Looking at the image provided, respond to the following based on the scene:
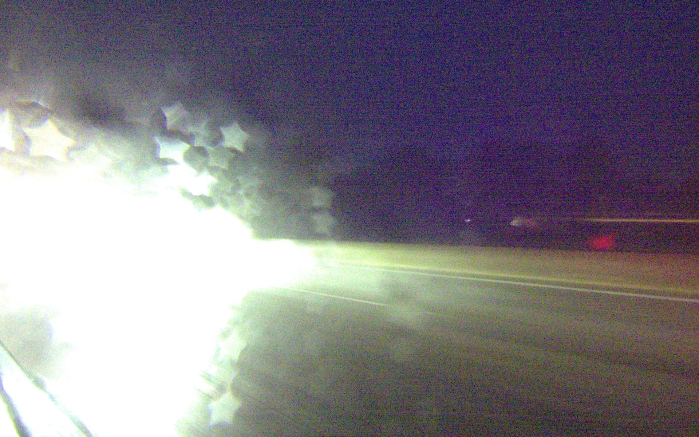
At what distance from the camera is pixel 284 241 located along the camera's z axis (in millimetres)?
16859

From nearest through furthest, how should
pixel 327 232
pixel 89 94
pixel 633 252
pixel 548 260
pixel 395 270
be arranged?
pixel 89 94 → pixel 633 252 → pixel 548 260 → pixel 395 270 → pixel 327 232

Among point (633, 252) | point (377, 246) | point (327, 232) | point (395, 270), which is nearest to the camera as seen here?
point (633, 252)

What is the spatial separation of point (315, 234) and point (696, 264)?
11.6m

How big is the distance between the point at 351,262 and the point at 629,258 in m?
8.31

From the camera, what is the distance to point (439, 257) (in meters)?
11.6

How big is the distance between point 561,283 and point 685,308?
2601mm

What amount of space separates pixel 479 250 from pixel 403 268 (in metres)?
2.31

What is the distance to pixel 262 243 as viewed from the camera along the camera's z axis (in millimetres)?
17960

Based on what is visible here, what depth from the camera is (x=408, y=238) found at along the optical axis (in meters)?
13.8

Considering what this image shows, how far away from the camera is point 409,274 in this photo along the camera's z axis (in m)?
10.5

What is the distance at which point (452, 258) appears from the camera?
11341 millimetres

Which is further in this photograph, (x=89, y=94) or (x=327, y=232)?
(x=327, y=232)

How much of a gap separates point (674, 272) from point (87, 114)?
1057cm

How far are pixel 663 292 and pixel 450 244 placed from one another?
514 centimetres

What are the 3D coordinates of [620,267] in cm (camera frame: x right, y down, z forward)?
(655, 116, 860)

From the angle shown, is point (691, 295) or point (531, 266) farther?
point (531, 266)

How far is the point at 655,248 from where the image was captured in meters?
8.26

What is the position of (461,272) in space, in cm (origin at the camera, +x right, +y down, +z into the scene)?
(354, 163, 1095)

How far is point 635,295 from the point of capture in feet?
23.8

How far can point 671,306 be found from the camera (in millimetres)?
6043

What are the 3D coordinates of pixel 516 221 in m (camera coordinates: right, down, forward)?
(21.73, 0.48, 45.85)

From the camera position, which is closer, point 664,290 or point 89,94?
point 89,94
